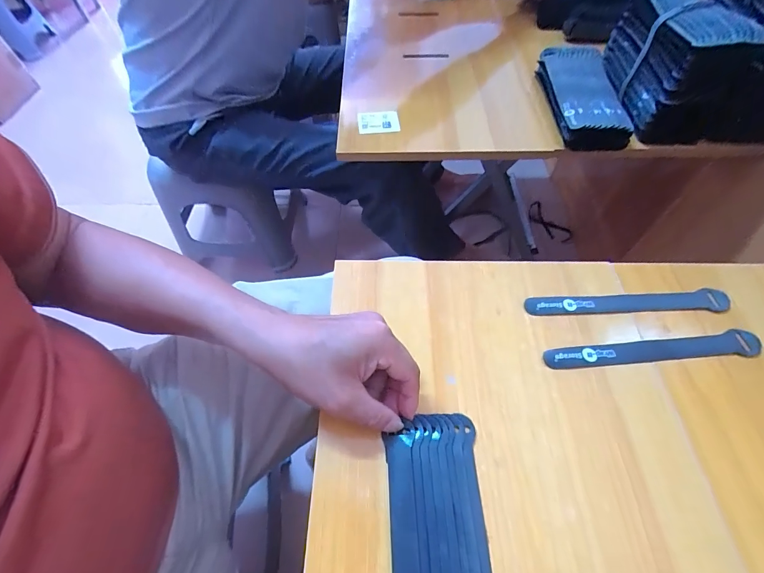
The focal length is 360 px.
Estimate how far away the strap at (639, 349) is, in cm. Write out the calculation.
Edge pixels: (542, 356), (760, 341)
Actual size ≈ 20.2 cm
Apparent size = √((760 − 542)² + (356 − 341)²) = 219 px
Distance = focal length × actual size ÷ apparent size = 360 × 20.2 ÷ 219 = 33.2 cm
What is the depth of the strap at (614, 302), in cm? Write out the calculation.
Edge pixels: (523, 303), (730, 299)
Actual size ≈ 20.6 cm
Apparent size = √((730 − 523)² + (303 − 299)²) = 207 px
Distance = focal length × actual size ÷ apparent size = 360 × 20.6 ÷ 207 = 35.8 cm
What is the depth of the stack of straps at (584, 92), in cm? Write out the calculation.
Edge pixels: (562, 46), (604, 150)
Actual size ≈ 17.0 cm
Apparent size = √((604 − 562)² + (150 − 46)²) = 112 px
Distance = focal length × actual size ÷ apparent size = 360 × 17.0 ÷ 112 = 54.6 cm
